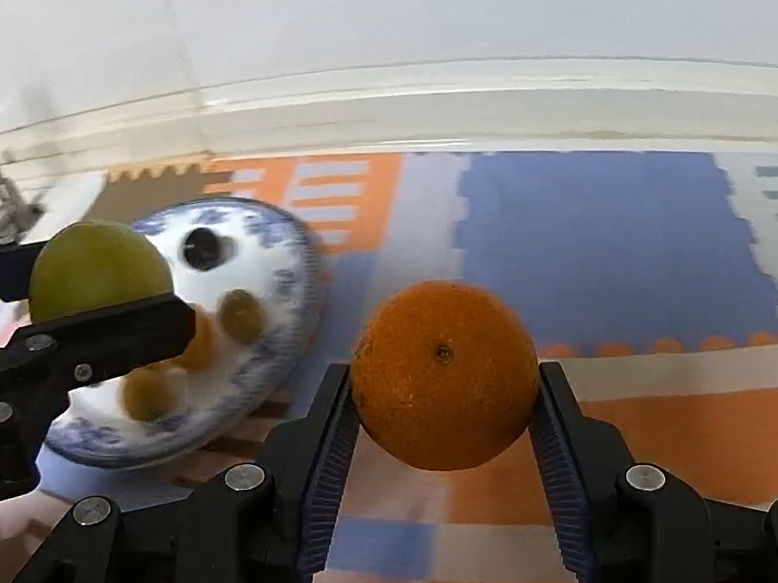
Camera's view: is rightward or leftward the way to push the orange at <443, 375> so it ends up touching the apple?
Leftward.
If we want the apple and the orange at <443, 375> less likely to touch, which way should the apple be nudged sideways in the picture, right or left?
Left.
